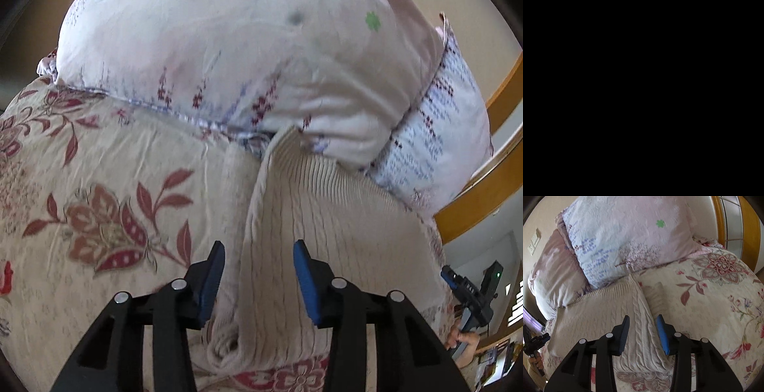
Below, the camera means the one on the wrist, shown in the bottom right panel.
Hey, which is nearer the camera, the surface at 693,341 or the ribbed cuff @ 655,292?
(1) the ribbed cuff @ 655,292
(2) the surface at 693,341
(2) the surface at 693,341

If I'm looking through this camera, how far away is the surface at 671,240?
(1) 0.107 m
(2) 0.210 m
(2) 0.210 m

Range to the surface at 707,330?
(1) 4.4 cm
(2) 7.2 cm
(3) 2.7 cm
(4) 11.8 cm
(4) 11.8 cm

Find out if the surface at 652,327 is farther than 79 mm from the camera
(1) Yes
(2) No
(1) Yes

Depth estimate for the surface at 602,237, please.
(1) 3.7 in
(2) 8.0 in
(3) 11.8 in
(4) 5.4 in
(2) 8.0 in

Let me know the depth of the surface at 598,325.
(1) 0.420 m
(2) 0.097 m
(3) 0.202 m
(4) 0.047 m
(3) 0.202 m

